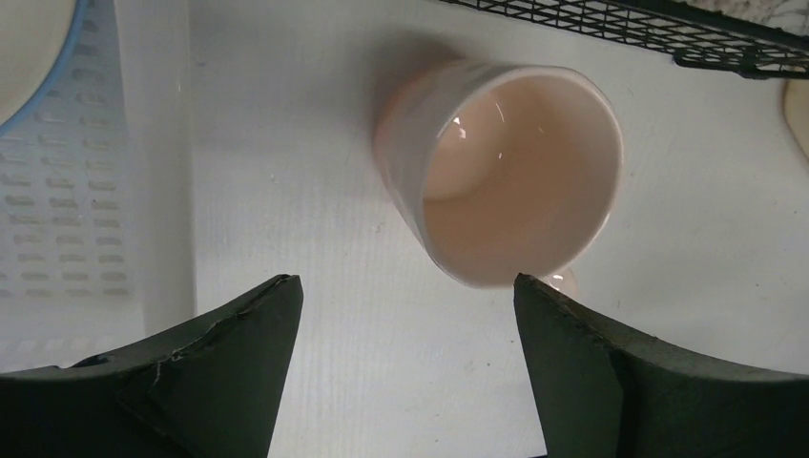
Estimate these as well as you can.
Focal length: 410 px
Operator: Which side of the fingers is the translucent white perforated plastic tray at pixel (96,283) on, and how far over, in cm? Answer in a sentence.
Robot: For the fingers to line up with the translucent white perforated plastic tray at pixel (96,283), the hand should shift 15.6cm left.
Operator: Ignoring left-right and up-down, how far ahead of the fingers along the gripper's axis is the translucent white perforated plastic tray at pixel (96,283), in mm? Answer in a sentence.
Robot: The translucent white perforated plastic tray at pixel (96,283) lies ahead of the gripper tips, along the gripper axis, by 36mm.
